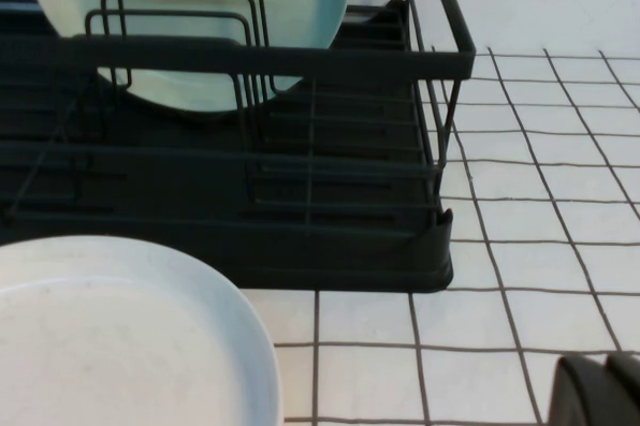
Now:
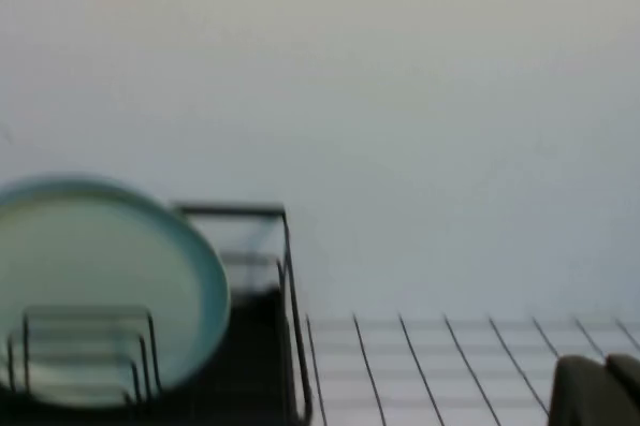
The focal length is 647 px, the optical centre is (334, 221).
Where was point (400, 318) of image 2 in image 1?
[542, 47]
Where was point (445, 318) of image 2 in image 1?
[597, 48]
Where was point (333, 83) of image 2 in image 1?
out of view
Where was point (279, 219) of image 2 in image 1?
out of view
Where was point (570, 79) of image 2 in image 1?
out of view
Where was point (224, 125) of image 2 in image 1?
out of view
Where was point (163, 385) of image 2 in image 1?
[273, 80]
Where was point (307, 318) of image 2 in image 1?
[433, 42]
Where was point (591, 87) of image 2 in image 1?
out of view
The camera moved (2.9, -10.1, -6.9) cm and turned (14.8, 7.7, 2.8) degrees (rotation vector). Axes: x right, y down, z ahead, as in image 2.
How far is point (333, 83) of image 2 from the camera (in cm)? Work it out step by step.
Match in image 1: out of view, so can't triangulate
Depth ≈ 53.1 cm
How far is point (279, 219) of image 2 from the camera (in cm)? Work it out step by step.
Match in image 1: out of view, so can't triangulate
Depth ≈ 58.7 cm
